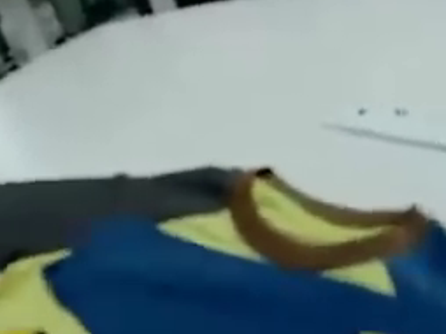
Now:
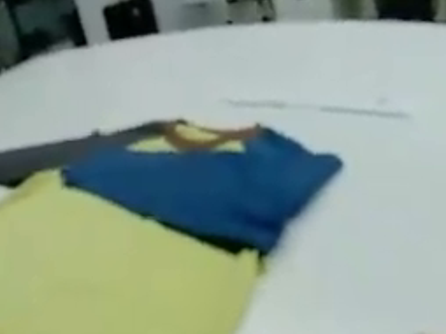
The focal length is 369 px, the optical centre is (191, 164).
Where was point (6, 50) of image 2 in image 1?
[70, 20]
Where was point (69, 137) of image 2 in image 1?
[86, 175]
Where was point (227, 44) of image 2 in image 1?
[319, 17]
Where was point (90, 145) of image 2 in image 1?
[109, 198]
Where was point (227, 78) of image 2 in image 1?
[332, 75]
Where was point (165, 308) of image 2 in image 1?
out of view
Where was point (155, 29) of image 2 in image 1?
out of view
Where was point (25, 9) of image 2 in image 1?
out of view
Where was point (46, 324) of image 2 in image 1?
out of view
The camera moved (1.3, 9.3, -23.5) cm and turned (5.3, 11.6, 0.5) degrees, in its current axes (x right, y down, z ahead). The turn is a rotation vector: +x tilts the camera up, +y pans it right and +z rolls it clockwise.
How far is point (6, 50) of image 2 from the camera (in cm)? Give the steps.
In image 1: (70, 20)
Lens distortion: too large to triangulate
Depth ≈ 515.0 cm
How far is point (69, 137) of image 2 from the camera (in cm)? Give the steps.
In image 1: (86, 175)
Lens distortion: too large to triangulate
Depth ≈ 59.7 cm
